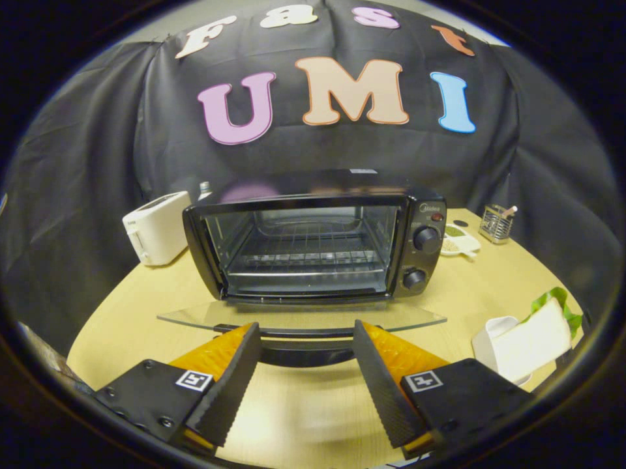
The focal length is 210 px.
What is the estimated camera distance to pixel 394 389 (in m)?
0.058

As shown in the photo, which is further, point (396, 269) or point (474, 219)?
point (474, 219)

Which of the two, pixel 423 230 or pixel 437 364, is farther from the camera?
pixel 423 230

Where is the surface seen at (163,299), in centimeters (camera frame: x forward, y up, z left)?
(32.3, -14.2, 29.1)

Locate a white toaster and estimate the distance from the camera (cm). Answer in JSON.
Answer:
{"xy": [155, 228], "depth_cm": 40.4}

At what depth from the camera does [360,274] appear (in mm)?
309

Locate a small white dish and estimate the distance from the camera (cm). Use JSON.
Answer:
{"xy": [460, 242], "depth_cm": 45.3}

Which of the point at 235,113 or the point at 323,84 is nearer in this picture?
the point at 323,84

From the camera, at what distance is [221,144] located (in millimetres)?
641

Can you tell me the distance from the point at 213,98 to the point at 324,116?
1.347 feet

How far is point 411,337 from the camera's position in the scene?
243mm

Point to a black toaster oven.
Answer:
(317,244)

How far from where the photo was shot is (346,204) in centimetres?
22.6

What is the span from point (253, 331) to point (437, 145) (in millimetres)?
802

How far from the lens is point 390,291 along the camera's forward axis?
290 millimetres

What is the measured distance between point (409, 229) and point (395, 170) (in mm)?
519

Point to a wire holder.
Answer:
(496, 223)

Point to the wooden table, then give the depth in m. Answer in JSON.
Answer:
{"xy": [480, 293], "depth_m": 0.301}

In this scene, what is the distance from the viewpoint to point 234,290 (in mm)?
299

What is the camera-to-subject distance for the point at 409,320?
275 mm

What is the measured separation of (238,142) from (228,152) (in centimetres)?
5.5

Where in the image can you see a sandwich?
(536, 339)

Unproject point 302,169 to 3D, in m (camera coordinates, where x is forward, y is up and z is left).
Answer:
(0.684, 0.252, 0.034)
